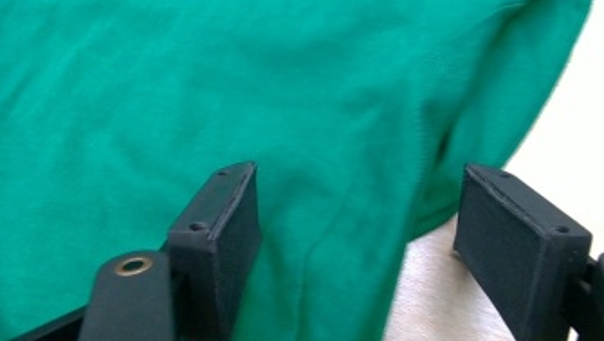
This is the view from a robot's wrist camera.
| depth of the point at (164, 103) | 12.3 cm |
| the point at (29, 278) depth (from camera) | 10.4 cm |
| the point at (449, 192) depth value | 9.7 cm |
